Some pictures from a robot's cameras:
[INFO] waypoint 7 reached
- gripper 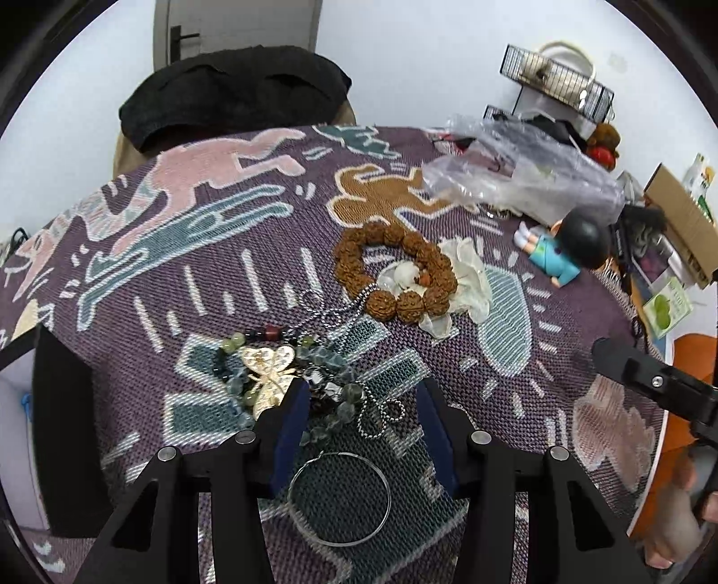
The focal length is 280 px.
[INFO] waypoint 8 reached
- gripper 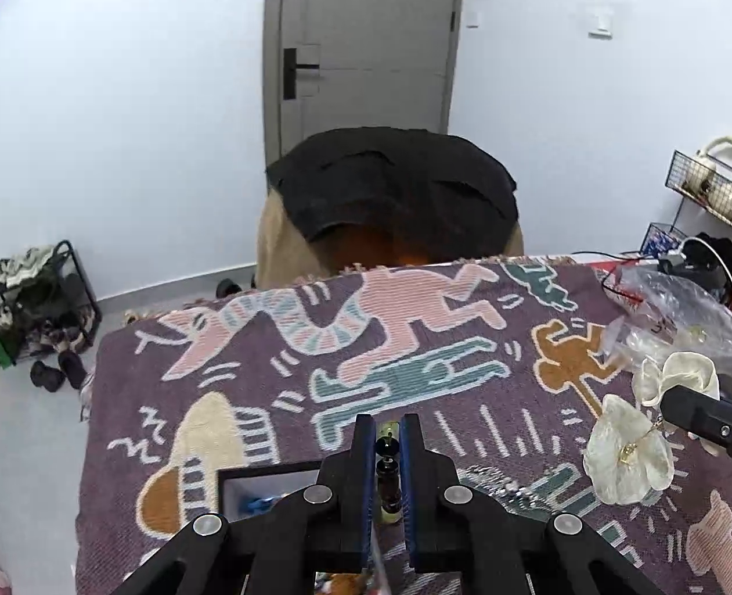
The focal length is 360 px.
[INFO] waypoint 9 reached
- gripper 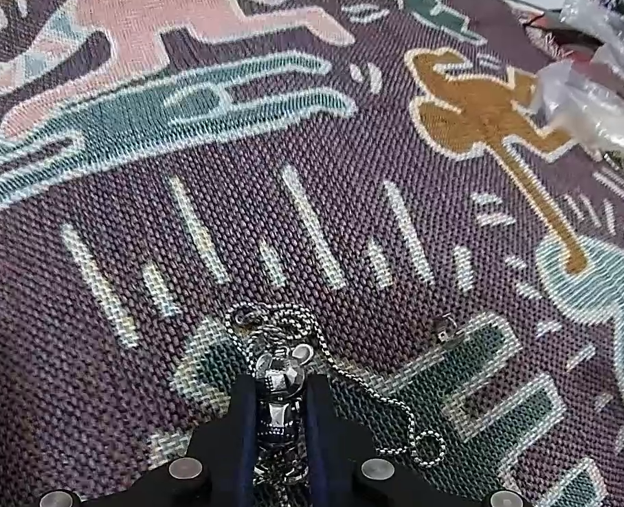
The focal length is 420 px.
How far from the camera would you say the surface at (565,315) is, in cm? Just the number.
17.4
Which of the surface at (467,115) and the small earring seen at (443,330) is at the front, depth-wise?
small earring seen at (443,330)
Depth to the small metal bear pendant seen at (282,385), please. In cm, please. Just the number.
11.4
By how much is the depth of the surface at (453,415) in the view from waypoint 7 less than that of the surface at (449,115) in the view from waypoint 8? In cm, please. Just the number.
151.6
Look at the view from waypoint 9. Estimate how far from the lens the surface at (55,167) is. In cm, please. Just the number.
16.1
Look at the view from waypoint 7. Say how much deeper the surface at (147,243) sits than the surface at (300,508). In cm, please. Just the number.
8.4
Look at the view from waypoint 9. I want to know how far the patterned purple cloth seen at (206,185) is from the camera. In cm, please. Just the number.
17.1
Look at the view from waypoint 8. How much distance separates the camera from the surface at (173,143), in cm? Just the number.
128.2
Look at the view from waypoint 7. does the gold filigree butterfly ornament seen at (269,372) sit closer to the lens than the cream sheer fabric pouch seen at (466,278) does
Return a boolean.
true
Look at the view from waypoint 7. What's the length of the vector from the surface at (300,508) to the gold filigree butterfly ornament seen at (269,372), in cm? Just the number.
7.2
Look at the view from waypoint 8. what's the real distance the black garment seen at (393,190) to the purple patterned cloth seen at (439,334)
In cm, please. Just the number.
32.1
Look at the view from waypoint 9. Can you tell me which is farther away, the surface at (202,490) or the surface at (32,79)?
surface at (32,79)
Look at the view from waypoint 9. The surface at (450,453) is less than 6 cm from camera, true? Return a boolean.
false
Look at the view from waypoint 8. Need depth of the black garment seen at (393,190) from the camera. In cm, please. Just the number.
63.3
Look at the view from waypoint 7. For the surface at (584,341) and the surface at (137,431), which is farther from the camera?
surface at (584,341)
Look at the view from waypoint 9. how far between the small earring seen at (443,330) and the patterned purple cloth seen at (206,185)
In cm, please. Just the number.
11.2
